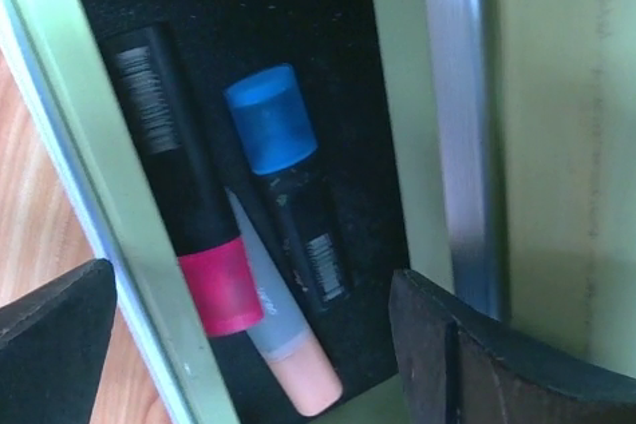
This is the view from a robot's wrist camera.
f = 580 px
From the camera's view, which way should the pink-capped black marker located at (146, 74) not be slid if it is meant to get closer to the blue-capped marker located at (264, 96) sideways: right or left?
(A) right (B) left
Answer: (B) left
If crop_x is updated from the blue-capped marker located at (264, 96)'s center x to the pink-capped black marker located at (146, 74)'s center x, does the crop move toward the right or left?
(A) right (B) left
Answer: (B) left
